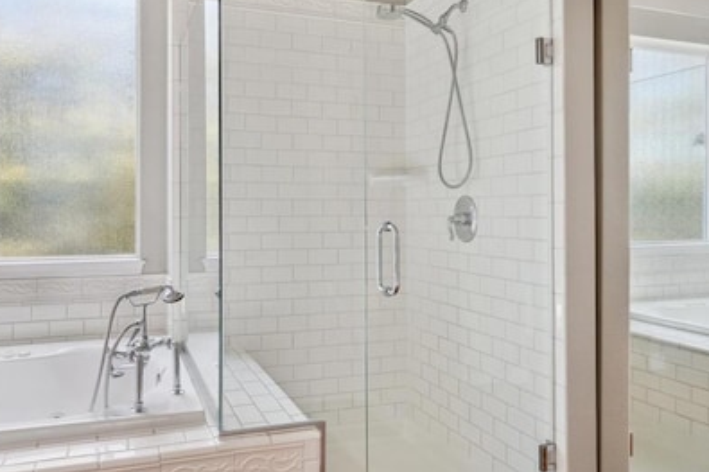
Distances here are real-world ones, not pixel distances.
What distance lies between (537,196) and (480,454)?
1064mm

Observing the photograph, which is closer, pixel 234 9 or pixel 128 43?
pixel 234 9

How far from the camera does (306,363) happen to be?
2251 mm

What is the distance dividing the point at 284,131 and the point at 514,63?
94 cm

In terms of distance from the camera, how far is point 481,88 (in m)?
2.43

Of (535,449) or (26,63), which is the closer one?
(535,449)

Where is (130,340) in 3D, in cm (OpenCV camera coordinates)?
(-100, 46, 252)

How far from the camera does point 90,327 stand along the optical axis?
286 centimetres

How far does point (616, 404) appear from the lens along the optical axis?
7.37 feet

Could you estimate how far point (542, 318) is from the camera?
2286 millimetres

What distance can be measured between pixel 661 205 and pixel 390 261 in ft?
3.16

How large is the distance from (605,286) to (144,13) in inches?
98.9

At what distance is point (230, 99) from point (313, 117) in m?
0.35

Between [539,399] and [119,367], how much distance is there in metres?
1.69

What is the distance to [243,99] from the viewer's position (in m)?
2.09

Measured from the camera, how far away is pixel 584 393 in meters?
2.23

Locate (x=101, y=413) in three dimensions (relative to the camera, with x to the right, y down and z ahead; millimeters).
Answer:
(-873, 609, 1964)

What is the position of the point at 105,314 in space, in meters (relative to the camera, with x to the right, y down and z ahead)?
(-1.28, 0.40, 2.89)

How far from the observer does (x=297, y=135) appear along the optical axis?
218 cm

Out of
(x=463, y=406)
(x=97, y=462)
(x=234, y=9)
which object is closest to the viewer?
(x=97, y=462)

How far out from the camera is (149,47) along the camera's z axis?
116 inches

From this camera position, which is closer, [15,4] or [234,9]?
[234,9]

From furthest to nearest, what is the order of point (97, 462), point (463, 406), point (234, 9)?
point (463, 406), point (234, 9), point (97, 462)
